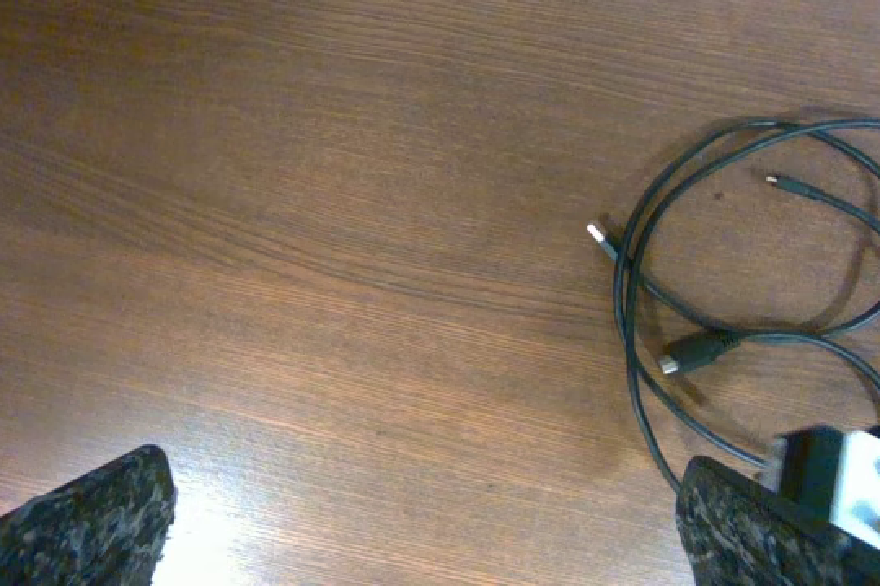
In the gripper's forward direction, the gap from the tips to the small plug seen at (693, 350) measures 221 mm.
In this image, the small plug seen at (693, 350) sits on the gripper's right.
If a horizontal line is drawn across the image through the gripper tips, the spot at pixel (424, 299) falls above it.
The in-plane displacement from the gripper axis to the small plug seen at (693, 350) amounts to 167 mm right and 112 mm down.
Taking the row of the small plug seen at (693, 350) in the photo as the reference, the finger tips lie below it.
